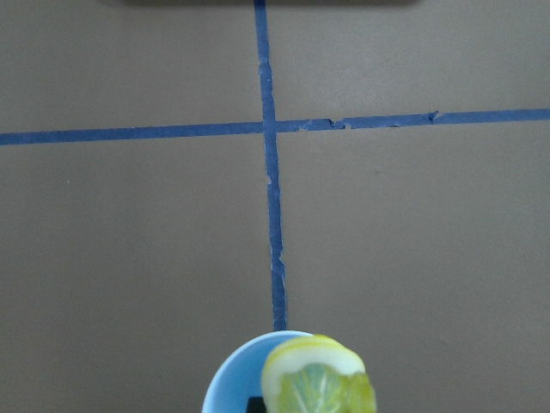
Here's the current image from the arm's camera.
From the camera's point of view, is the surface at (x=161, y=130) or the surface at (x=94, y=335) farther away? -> The surface at (x=161, y=130).
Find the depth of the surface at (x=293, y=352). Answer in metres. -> 0.150 metres.
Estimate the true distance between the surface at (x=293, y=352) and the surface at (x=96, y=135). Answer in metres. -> 0.238 metres.
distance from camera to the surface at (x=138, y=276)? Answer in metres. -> 0.274 metres.
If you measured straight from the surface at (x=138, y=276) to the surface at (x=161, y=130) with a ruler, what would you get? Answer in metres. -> 0.112 metres.
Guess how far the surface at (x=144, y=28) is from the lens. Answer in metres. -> 0.334 metres.
